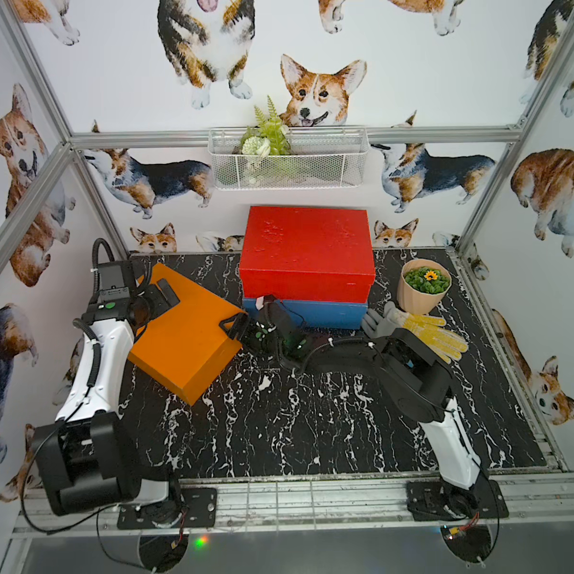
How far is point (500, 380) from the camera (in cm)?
93.8
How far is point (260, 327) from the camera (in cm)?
75.3
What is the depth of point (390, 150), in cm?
101.3
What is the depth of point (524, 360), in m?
0.992
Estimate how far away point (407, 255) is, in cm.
123.0
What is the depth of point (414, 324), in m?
1.019
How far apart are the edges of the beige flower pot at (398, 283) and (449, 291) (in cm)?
13.6
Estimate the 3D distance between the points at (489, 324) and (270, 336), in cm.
75.2
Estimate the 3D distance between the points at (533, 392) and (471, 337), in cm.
20.1
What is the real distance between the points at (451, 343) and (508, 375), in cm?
16.4
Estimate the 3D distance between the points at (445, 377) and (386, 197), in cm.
70.7
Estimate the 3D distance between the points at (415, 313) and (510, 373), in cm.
28.6
